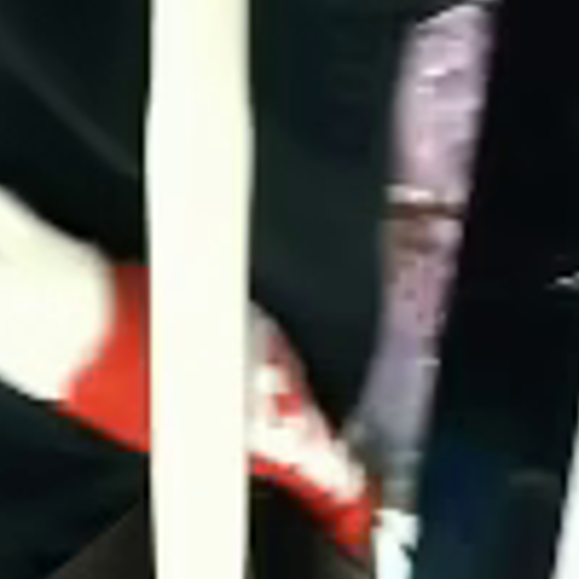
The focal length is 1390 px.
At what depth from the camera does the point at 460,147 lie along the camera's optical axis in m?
0.36

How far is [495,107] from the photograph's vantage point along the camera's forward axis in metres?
0.36

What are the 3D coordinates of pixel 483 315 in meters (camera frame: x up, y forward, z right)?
(-0.007, 0.360, 0.049)

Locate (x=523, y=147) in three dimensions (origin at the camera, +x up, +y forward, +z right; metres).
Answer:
(0.037, 0.364, 0.060)

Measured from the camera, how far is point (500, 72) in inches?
14.38

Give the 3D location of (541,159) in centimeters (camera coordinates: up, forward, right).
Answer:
(3.4, 36.5, 6.5)

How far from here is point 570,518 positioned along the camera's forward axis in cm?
35.7

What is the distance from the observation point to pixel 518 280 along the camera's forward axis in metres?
0.36

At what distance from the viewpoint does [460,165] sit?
0.36m

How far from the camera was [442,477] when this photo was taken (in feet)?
1.17

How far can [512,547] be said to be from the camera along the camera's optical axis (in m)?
0.36

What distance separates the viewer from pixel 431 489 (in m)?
0.36
